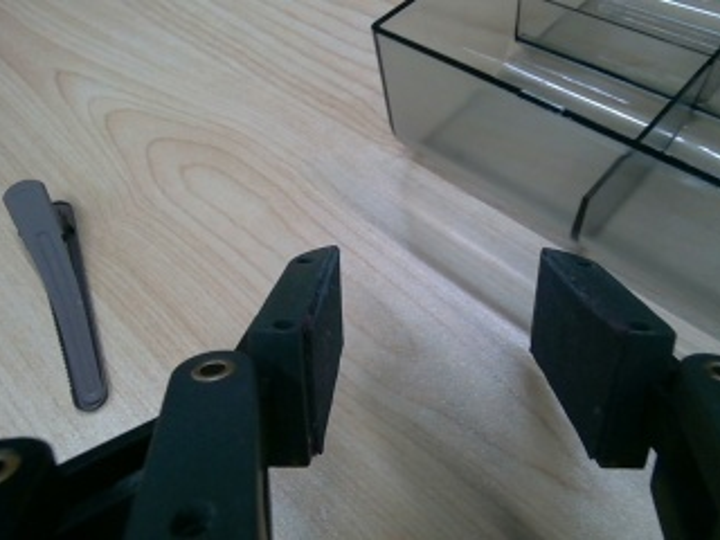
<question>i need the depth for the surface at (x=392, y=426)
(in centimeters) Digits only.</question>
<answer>10.9</answer>
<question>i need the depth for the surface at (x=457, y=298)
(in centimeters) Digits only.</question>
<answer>12.3</answer>
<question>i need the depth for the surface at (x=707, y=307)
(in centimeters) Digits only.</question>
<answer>10.4</answer>
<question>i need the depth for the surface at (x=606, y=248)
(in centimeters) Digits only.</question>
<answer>11.3</answer>
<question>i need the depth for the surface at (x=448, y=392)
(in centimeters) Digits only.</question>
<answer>11.1</answer>
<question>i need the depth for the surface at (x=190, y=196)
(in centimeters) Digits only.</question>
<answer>16.1</answer>
